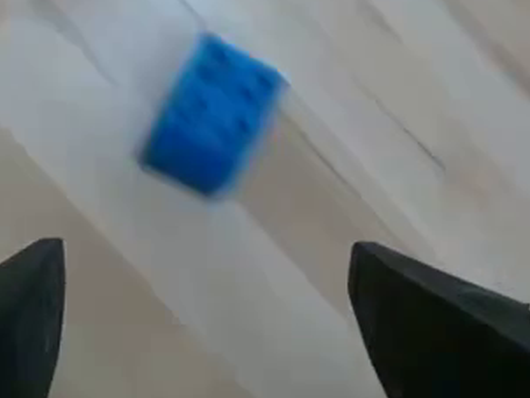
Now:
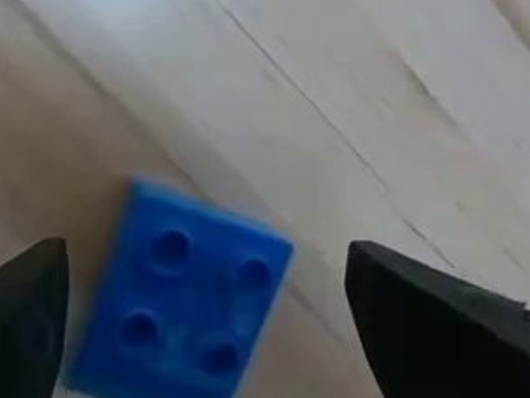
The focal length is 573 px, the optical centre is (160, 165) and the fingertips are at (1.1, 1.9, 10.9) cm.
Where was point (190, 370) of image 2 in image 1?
[215, 139]
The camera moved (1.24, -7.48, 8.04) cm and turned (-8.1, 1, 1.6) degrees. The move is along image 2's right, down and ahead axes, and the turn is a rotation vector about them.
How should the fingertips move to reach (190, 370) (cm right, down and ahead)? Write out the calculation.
Same point in image 1: (215, 139)
Lens distortion: small
With the camera's turn undone = (215, 139) rotated by (8.1, -1, -1.6) degrees = (204, 55)
Shift in y = 55 - 370 = -315 px
Pixels from centre = 55 - 165 = -110 px
Depth = (focal length × move down - pixels from centre × move ahead) / shift = (573 × (-7.48) - (-110) × 8.04) / (-315) = (-4286.04 - (-884.4)) / (-315) = -3401.64 / (-315) = 10.8 cm
Right of the camera = (x - centre x) × depth / focal length = (190 - 160) × 10.8 / 573 = 0.6 cm
Down from the camera = (y - centre y) × depth / focal length = (370 - 165) × 10.8 / 573 = 3.9 cm
From the fingertips = (right, down, depth) - fingertips = (0.6, 3.9, 10.8) - (1.1, 1.9, 10.9) = (-0.5, 2.0, -0.1) cm
Between the fingers? no
